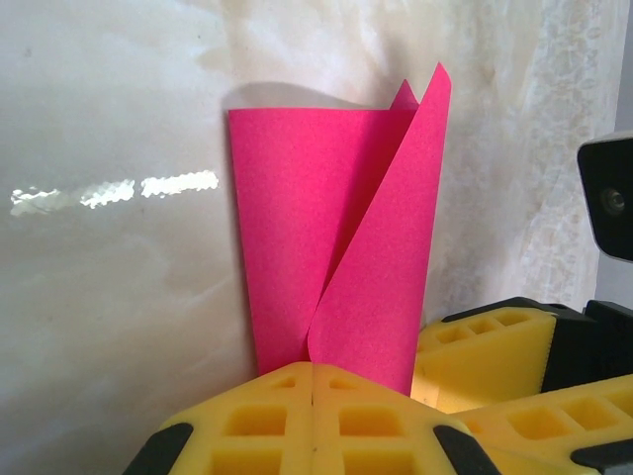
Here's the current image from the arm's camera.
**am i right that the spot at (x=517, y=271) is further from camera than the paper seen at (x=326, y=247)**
Yep

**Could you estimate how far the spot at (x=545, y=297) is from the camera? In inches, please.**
Around 11.7 in

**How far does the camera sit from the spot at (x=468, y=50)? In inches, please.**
Around 6.0 in

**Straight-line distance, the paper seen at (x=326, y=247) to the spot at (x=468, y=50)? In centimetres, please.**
Around 11.2 cm

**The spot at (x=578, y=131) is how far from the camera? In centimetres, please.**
Around 30.8 cm

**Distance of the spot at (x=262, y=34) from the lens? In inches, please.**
Around 3.2 in

